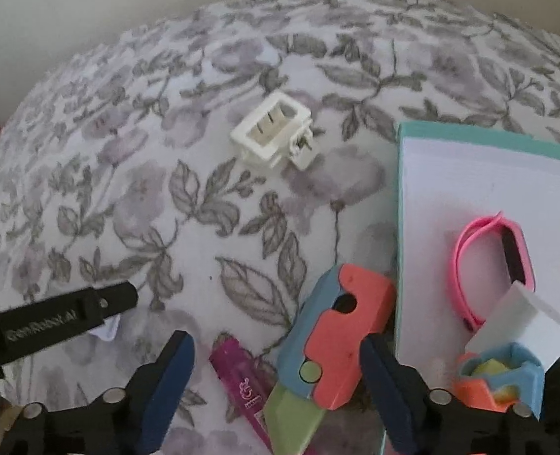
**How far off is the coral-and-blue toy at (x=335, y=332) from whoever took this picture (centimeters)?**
It's 13.5cm away.

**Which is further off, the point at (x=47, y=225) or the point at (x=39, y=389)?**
I think the point at (x=47, y=225).

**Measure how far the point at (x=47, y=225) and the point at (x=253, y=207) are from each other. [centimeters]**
Around 24.1cm, point to point.

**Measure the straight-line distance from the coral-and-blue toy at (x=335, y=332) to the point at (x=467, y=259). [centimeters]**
Roughly 8.8cm.

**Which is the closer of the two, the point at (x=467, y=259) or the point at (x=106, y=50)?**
Going with the point at (x=467, y=259).

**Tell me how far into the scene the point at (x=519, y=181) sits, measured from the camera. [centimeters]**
Approximately 15.9cm.

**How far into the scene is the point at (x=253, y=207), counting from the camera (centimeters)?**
20.2cm or so.

